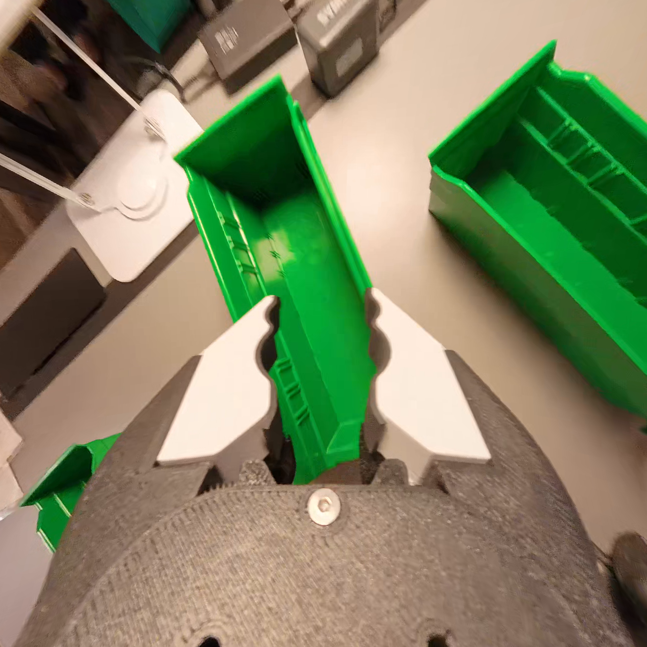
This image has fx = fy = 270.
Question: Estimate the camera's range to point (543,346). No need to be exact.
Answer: The camera is 28 centimetres from point (543,346).

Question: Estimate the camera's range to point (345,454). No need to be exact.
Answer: The camera is 24 centimetres from point (345,454).

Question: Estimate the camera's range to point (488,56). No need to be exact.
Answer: The camera is 28 centimetres from point (488,56).

